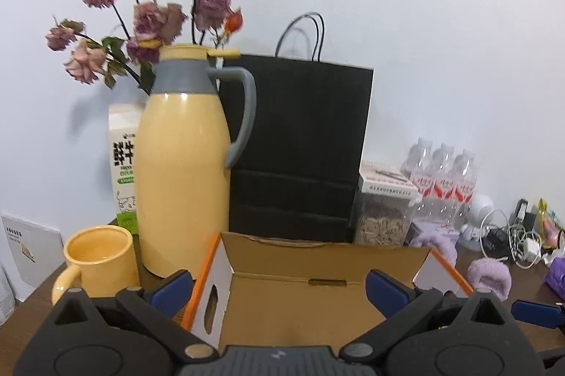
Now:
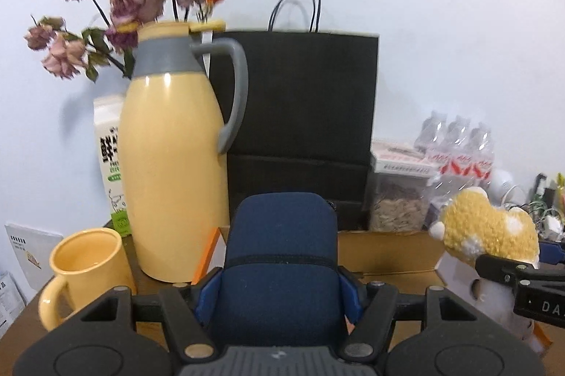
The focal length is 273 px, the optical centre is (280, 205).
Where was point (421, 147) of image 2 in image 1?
[406, 171]
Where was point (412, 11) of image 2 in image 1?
[407, 43]
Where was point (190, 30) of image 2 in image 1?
[208, 54]
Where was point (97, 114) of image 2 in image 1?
[112, 120]
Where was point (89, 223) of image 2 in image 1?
[88, 222]
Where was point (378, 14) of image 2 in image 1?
[376, 45]
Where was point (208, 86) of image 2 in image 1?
[219, 107]
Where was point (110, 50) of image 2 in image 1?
[126, 59]
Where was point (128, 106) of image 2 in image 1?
[146, 118]
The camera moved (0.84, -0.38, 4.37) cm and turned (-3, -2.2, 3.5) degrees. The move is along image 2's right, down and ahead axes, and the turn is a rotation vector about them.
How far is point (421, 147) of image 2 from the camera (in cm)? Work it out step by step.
Same point in image 1: (406, 171)
Lens distortion: too large to triangulate
Estimated depth ~ 47.5 cm
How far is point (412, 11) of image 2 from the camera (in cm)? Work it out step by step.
Same point in image 1: (407, 43)
Lens distortion: too large to triangulate
Estimated depth ~ 38.3 cm
